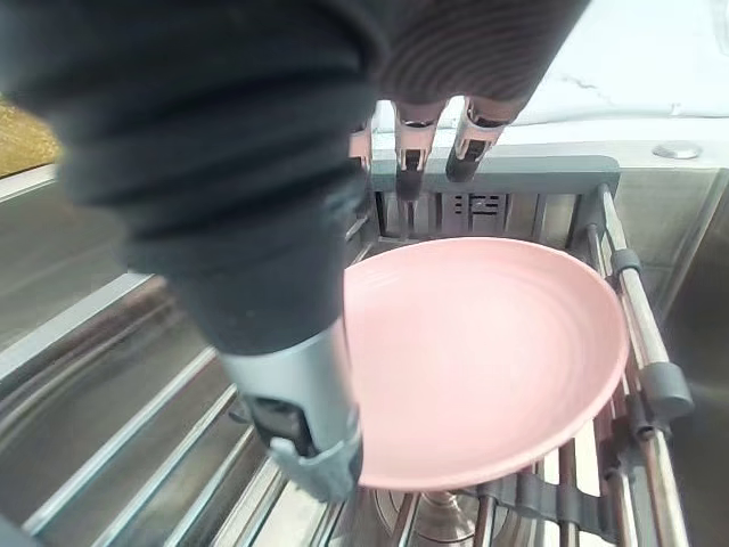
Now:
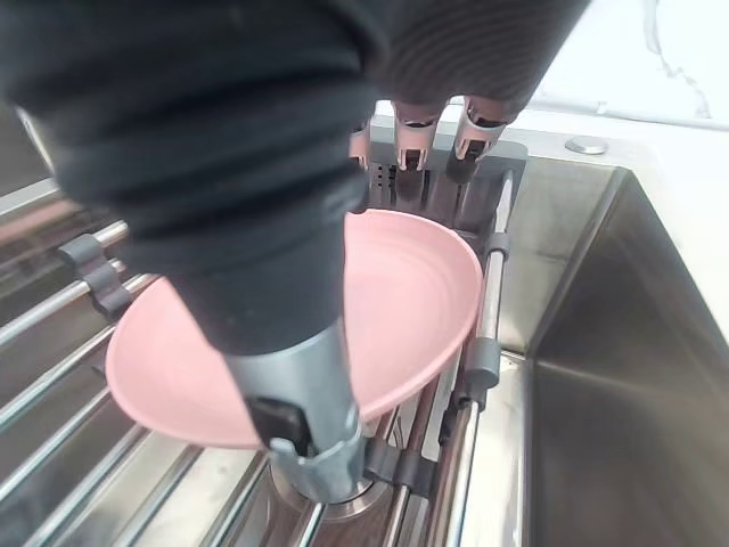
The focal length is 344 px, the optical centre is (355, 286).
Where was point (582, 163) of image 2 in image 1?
[679, 168]
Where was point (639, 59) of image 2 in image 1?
[708, 60]
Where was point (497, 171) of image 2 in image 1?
[587, 186]
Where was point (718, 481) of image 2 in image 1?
out of view
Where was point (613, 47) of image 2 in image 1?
[679, 51]
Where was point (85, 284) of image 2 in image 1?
hidden
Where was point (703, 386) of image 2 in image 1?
out of view
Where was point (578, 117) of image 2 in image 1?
[651, 122]
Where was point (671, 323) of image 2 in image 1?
out of view
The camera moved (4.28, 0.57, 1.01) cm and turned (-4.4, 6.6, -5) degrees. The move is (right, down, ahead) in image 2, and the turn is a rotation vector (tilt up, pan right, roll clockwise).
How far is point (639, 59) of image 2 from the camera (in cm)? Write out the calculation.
Same point in image 1: (708, 60)
Lens distortion: too large to triangulate
Depth: about 31.5 cm
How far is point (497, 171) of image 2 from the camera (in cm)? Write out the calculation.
Same point in image 1: (587, 186)
Lens distortion: small
Corrected for the turn = (587, 186) rotated by (4.4, -6.6, 5) degrees = (546, 183)
Shift in x = 546 - 497 = 49 px
Pixels from centre = 546 - 355 = 191 px
Depth = (focal length * move right - pixels from centre * move ahead) / shift = (344 * 4.28 - 191 * 1.01) / 49 = (1472.32 - 192.91) / 49 = 1279.41 / 49 = 26.1 cm
